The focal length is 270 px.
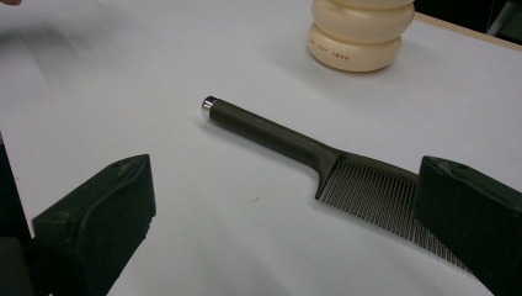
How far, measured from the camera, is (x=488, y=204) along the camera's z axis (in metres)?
0.07

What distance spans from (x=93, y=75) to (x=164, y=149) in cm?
14.3

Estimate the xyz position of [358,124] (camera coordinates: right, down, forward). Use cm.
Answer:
(8.5, -1.9, 23.1)

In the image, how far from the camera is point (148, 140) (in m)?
0.22

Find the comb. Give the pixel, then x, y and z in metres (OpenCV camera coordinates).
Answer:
(320, 161), at (0.042, 0.009, 0.186)

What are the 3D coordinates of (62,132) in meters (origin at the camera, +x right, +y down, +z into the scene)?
(-0.164, -0.012, 0.220)

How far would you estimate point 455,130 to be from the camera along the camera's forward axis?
0.23 m

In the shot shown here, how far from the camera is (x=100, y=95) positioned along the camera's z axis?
254 mm

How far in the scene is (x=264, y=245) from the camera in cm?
15.9

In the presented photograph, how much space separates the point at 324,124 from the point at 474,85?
17.8cm

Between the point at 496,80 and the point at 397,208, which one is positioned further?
the point at 496,80

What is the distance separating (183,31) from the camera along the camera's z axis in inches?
13.91

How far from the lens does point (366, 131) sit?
22.6 centimetres

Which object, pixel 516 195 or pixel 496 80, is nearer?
pixel 516 195

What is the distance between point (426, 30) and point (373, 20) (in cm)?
18.4

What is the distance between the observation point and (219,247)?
157 millimetres

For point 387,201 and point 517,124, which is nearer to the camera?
point 387,201

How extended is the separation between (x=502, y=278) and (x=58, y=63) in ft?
1.26
